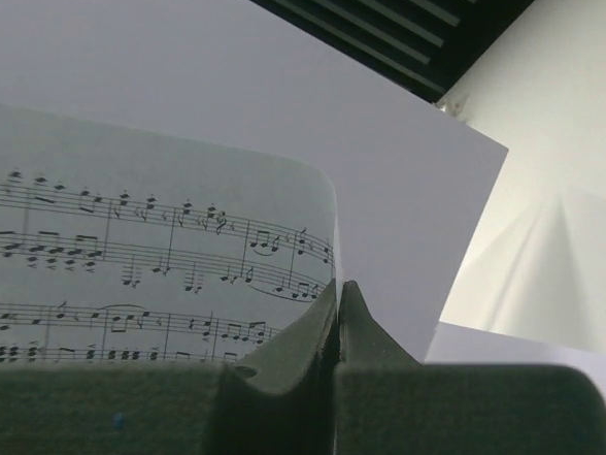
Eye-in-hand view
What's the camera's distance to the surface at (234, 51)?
It's roughly 27.8 in from the lens.
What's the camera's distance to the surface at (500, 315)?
It's roughly 29.0 in from the lens.
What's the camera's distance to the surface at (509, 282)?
It's roughly 29.5 in from the lens.
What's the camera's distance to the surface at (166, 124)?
It's roughly 26.5 in from the lens.
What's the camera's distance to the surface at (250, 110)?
It's roughly 27.3 in from the lens.
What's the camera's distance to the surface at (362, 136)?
It's roughly 28.5 in from the lens.
